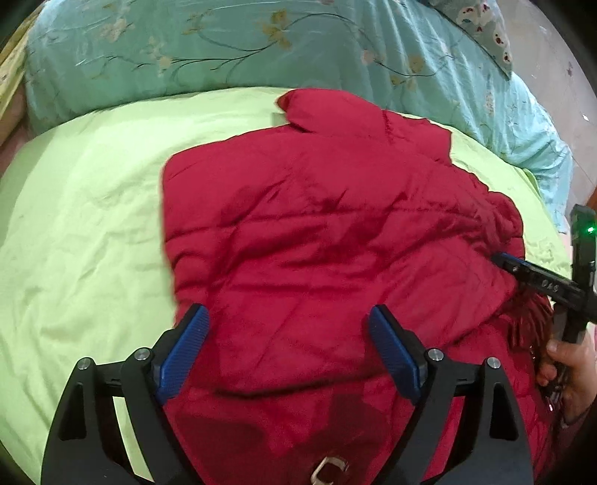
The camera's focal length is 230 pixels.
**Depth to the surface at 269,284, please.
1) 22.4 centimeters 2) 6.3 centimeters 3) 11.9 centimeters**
3)

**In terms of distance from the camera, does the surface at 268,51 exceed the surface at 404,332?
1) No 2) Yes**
2)

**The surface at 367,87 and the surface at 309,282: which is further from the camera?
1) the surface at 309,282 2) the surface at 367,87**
2)

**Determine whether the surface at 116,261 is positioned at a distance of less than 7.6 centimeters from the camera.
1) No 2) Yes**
1)

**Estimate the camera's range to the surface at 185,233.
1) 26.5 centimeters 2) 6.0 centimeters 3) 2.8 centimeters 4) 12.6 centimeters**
4)

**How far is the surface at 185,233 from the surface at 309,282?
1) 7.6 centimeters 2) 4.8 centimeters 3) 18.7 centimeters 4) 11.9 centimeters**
1)

